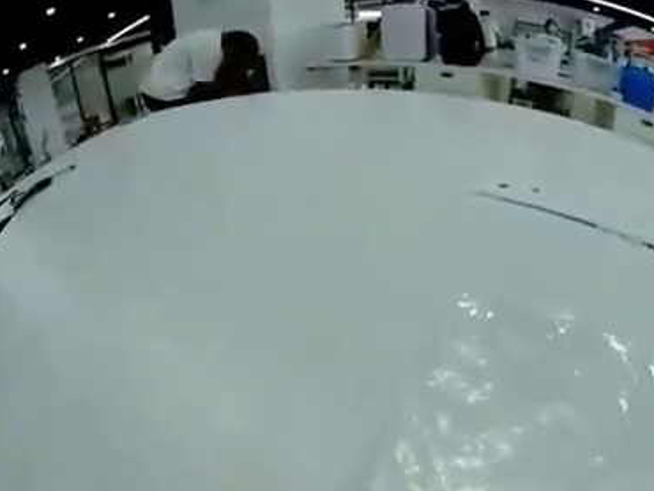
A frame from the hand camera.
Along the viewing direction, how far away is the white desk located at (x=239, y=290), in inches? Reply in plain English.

The z-distance from the camera to the white desk located at (x=239, y=290) is 10 inches.

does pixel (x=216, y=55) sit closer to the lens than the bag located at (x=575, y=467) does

No.

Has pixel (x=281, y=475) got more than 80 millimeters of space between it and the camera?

Yes.

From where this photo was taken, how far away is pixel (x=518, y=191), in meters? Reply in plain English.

In camera coordinates, pixel (x=518, y=191) has a depth of 0.36 meters.

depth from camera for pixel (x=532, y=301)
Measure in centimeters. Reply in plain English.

From where the picture was taken, pixel (x=532, y=301) is about 21 centimeters away.

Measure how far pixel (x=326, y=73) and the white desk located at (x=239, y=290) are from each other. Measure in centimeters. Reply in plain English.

From pixel (x=326, y=73) to the white desk located at (x=239, y=290) it is 248 centimeters.

